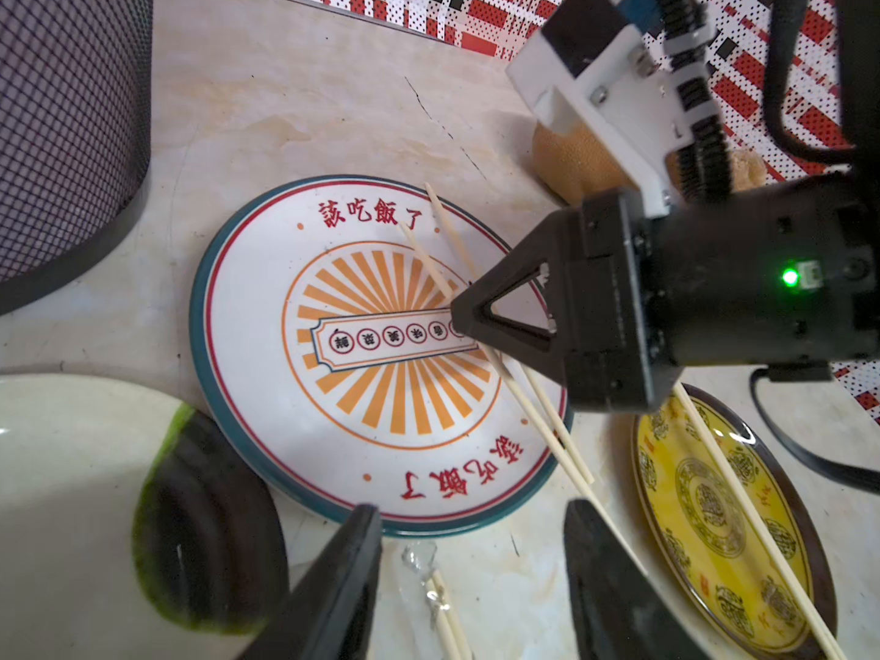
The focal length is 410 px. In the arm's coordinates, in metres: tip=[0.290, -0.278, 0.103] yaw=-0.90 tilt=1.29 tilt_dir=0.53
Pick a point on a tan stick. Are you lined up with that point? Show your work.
Tan stick: at (815, 620)
Going straight down, the gripper lands at: (366, 600)
Offset right in the picture ≈ 0.240 m
Offset up in the picture ≈ 0.006 m (measured parallel to the ground, though from here the point appears below the landing spot)
Picture right, in the arm's axes = (cos(yaw), sin(yaw)) = (cos(-0.90), sin(-0.90)) = (0.622, -0.783)
Picture up, in the arm's axes = (-sin(yaw), cos(yaw)) = (0.783, 0.622)
Move = offset right * picture right + offset up * picture up = 0.240 * (0.622, -0.783) + 0.006 * (0.783, 0.622) = (0.154, -0.184) m
New position = tip + move = (0.290, -0.278) + (0.154, -0.184) = (0.444, -0.462) m
Distance to move = sqrt(0.154^2 + (-0.184)^2) = 0.240 m
Lined up (within 0.02 m)? 0.240 >= 0.02, so no
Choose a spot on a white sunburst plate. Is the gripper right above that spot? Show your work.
White sunburst plate: at (364, 404)
Going straight down, the gripper lands at: (366, 600)
Offset right in the picture ≈ -0.014 m
Offset up in the picture ≈ 0.070 m
Picture right, in the arm's axes = (cos(yaw), sin(yaw)) = (cos(-0.90), sin(-0.90)) = (0.622, -0.783)
Picture up, in the arm's axes = (-sin(yaw), cos(yaw)) = (0.783, 0.622)
Move = offset right * picture right + offset up * picture up = -0.014 * (0.622, -0.783) + 0.070 * (0.783, 0.622) = (0.046, 0.055) m
New position = tip + move = (0.290, -0.278) + (0.046, 0.055) = (0.336, -0.223) m
Distance to move = sqrt(0.046^2 + 0.055^2) = 0.072 m
Lined up (within 0.02 m)? 0.072 >= 0.02, so no
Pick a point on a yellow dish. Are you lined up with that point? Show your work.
Yellow dish: at (710, 546)
Going straight down, the gripper lands at: (366, 600)
Offset right in the picture ≈ 0.202 m
Offset up in the picture ≈ 0.040 m
Picture right, in the arm's axes = (cos(yaw), sin(yaw)) = (cos(-0.90), sin(-0.90)) = (0.622, -0.783)
Picture up, in the arm's axes = (-sin(yaw), cos(yaw)) = (0.783, 0.622)
Move = offset right * picture right + offset up * picture up = 0.202 * (0.622, -0.783) + 0.040 * (0.783, 0.622) = (0.157, -0.133) m
New position = tip + move = (0.290, -0.278) + (0.157, -0.133) = (0.447, -0.411) m
Distance to move = sqrt(0.157^2 + (-0.133)^2) = 0.206 m
Lined up (within 0.02 m)? 0.206 >= 0.02, so no
